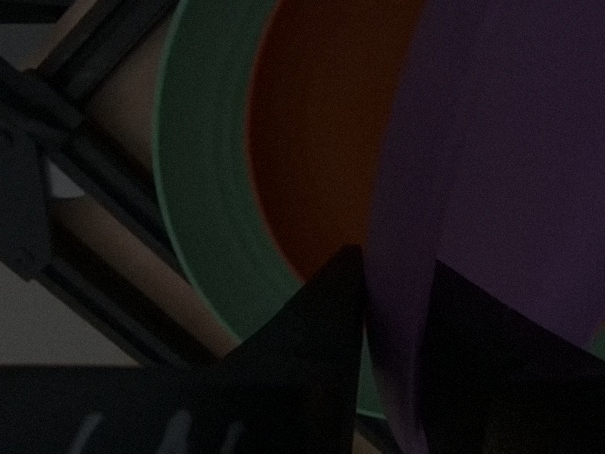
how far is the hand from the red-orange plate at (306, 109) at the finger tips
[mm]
113
